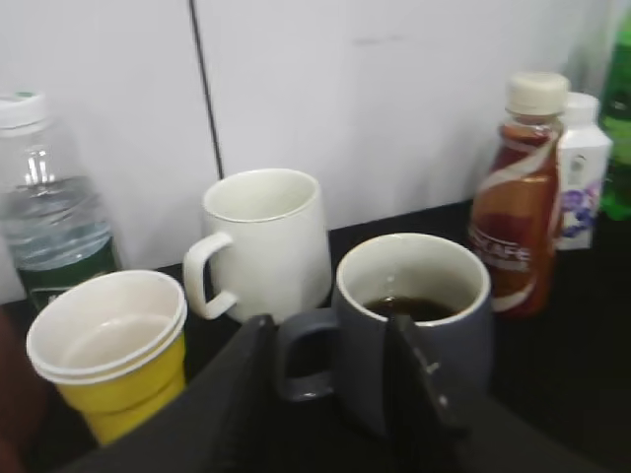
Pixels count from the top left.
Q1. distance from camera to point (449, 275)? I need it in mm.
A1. That's 277 millimeters.

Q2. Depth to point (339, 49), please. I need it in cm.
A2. Its depth is about 39.0 centimeters.

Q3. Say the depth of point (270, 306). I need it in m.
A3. Somewhere near 0.337 meters.

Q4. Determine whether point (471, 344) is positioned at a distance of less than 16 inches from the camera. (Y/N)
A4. Y

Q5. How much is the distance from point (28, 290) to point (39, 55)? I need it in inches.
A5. About 6.2 inches, straight-line.

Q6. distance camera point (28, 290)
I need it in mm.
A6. The camera is 309 millimeters from point (28, 290).

